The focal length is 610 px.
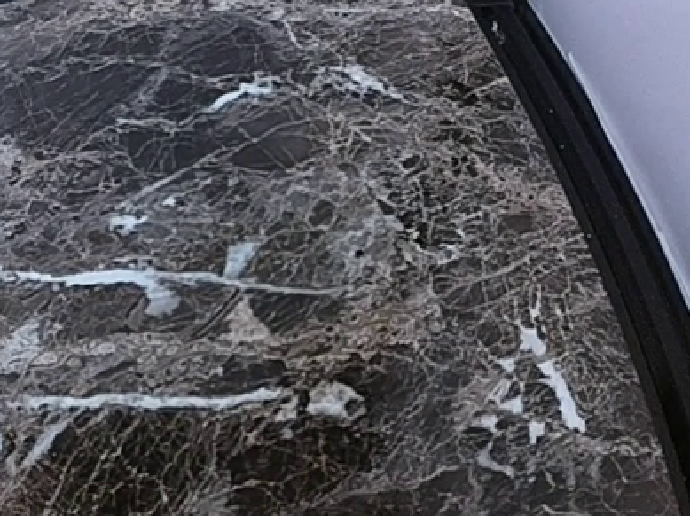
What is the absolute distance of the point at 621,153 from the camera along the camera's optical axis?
29.1 centimetres

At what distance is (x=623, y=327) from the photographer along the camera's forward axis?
0.213 m

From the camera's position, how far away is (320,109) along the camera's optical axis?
22.9cm

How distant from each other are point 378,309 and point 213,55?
0.127 m

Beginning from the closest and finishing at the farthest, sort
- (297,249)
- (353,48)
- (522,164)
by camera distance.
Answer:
(297,249) → (522,164) → (353,48)

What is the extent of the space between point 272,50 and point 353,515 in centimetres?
18.1

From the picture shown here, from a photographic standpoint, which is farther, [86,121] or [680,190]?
[680,190]

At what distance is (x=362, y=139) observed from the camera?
22.4cm

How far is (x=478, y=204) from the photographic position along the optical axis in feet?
0.707

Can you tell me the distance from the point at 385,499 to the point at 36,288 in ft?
0.430

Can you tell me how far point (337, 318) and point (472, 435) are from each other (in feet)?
0.183

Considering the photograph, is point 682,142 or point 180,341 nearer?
point 180,341

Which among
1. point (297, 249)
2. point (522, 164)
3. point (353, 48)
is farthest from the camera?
point (353, 48)

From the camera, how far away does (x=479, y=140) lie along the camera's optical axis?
0.229m

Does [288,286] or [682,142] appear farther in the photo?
[682,142]

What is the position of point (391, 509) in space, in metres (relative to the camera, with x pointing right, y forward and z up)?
(0.014, 0.165, -0.072)

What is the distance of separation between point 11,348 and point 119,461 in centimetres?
5.3

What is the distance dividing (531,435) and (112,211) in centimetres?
15.8

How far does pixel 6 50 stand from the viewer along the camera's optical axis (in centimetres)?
23.4

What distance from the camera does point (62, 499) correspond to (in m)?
0.155

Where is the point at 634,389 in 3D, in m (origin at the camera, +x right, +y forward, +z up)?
(0.099, 0.188, -0.044)

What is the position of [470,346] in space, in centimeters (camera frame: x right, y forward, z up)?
(4.0, 19.0, -2.8)

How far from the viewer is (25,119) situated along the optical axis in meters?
0.216
